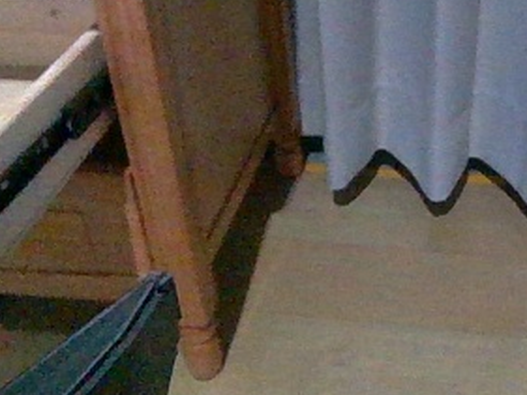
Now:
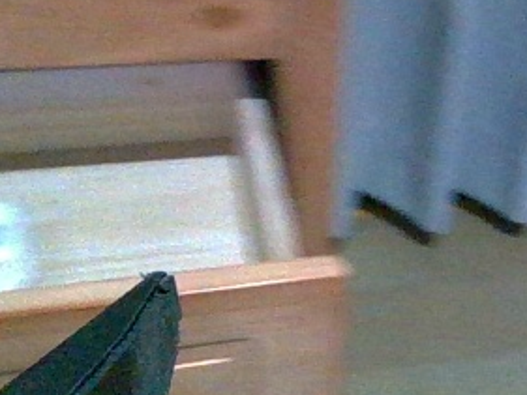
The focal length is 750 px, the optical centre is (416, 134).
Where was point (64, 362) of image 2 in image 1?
on the gripper
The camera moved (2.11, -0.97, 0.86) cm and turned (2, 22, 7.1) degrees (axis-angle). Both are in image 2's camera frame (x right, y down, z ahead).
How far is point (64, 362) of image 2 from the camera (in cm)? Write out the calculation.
In image 1: it moves with the camera, so can't triangulate
Depth ≈ 7.9 cm
